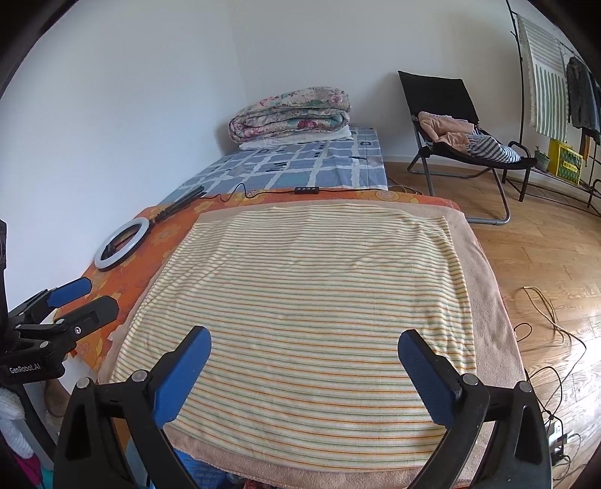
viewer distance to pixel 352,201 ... 51.7 centimetres.
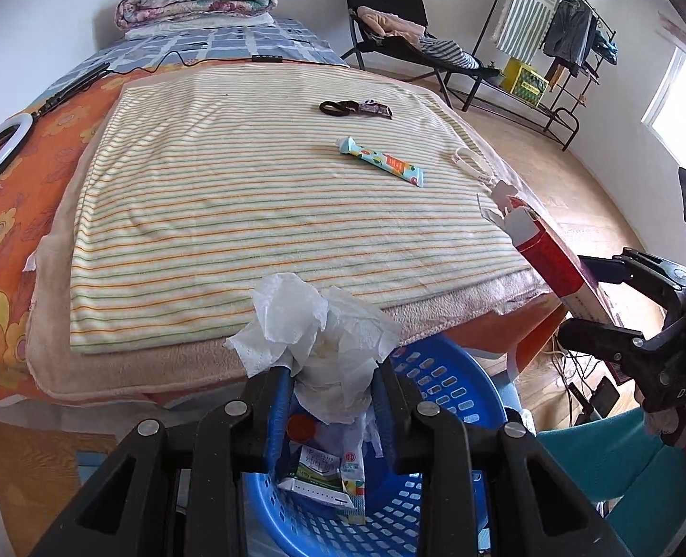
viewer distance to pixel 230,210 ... 22.4 centimetres.
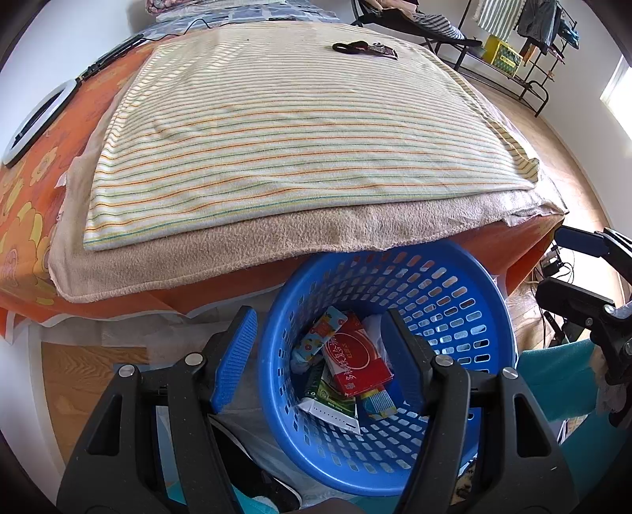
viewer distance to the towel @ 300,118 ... 18.4 centimetres.
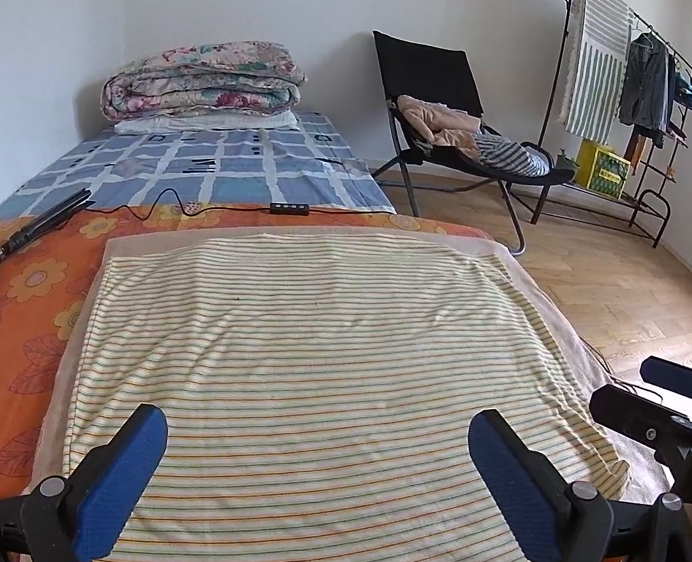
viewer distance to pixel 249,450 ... 26.4 centimetres.
